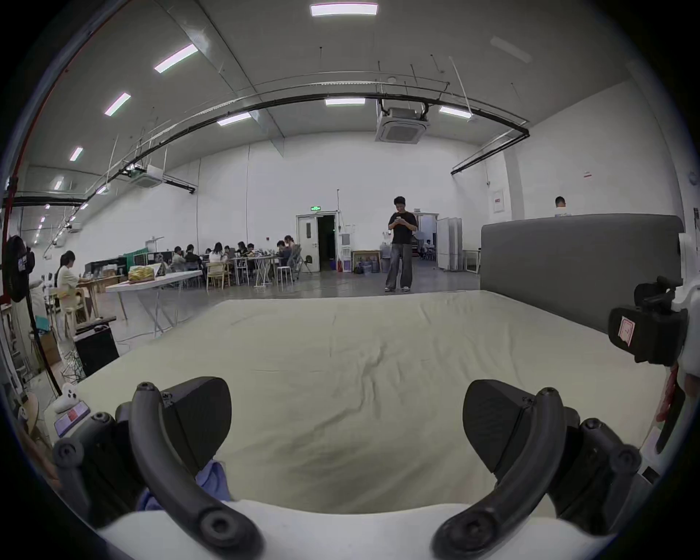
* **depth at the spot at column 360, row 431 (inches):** 13
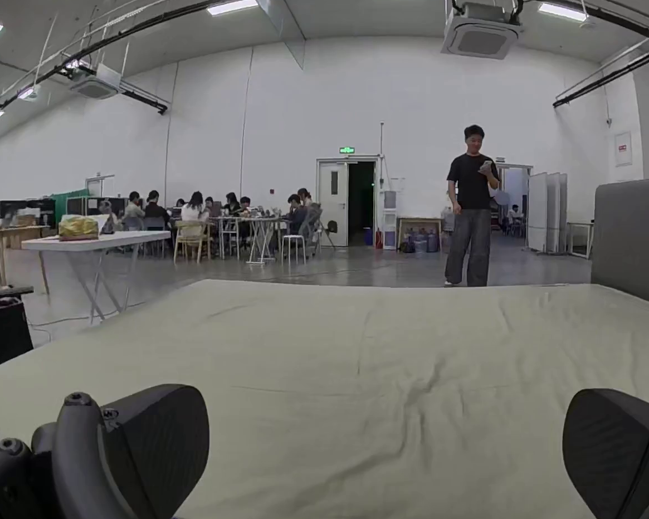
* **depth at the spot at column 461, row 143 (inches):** 265
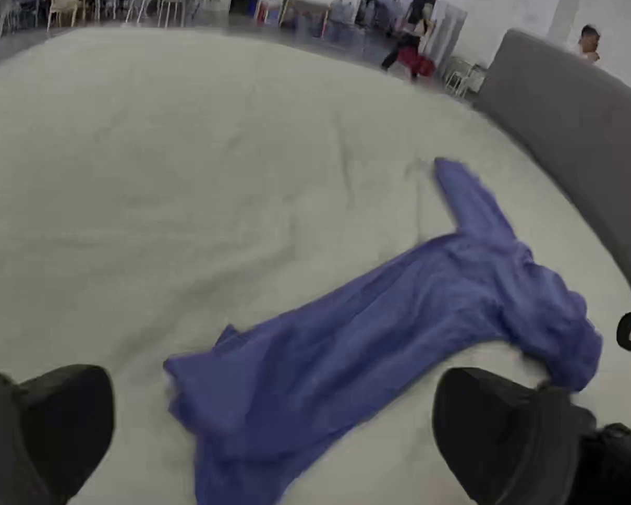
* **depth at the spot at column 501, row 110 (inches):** 46
